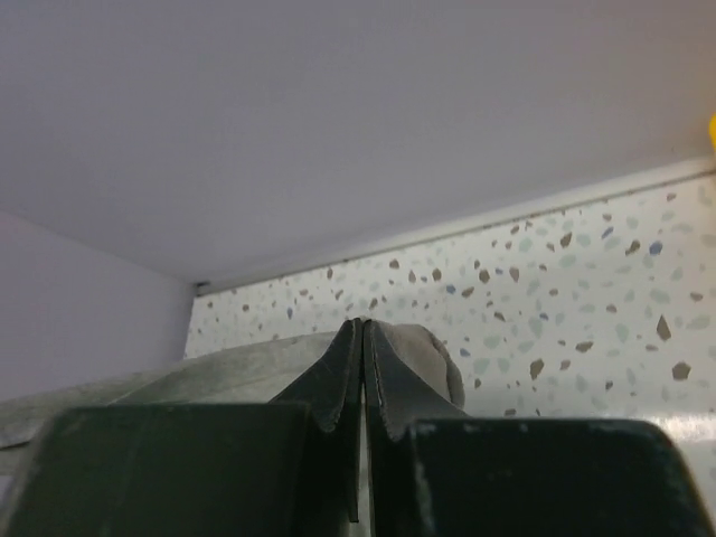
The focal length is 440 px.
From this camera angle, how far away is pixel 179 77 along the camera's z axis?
43.6 cm

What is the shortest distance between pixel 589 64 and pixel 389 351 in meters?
0.409

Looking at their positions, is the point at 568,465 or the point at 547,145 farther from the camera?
the point at 547,145

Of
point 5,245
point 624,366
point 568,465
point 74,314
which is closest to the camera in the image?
point 568,465

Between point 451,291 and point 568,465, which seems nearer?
point 568,465

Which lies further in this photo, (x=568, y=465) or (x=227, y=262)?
(x=227, y=262)

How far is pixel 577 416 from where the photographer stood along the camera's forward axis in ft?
1.545

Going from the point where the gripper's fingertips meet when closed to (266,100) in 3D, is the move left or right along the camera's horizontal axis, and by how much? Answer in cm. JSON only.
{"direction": "left", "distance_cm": 10.4}

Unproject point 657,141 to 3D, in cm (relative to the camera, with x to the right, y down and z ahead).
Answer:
(32.6, -15.0, 48.8)

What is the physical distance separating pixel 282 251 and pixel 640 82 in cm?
58.7

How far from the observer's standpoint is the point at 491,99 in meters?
0.444

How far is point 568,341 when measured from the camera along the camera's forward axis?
1.668ft

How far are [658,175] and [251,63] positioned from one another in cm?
47.6

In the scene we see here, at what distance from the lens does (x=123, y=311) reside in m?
0.863

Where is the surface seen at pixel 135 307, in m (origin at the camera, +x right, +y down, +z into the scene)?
(-0.467, 0.064, 0.884)

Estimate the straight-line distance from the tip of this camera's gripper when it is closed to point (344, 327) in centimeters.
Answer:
1.8

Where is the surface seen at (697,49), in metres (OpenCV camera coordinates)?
(0.288, -0.197, 0.379)

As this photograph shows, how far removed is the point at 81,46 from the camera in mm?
406

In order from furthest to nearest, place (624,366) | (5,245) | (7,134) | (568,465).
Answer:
(5,245) > (7,134) > (624,366) > (568,465)

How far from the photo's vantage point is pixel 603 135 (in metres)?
0.484

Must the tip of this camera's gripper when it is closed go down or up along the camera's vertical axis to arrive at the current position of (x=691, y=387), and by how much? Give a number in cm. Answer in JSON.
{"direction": "down", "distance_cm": 9.3}

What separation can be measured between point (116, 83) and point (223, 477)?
52.7 cm

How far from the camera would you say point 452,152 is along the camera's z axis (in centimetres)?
52.6

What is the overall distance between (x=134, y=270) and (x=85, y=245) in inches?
4.10

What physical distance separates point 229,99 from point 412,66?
0.194 m

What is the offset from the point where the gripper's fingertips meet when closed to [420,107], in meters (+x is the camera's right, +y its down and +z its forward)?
(0.057, -0.193, 0.311)

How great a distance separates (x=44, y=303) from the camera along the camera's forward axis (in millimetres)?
747
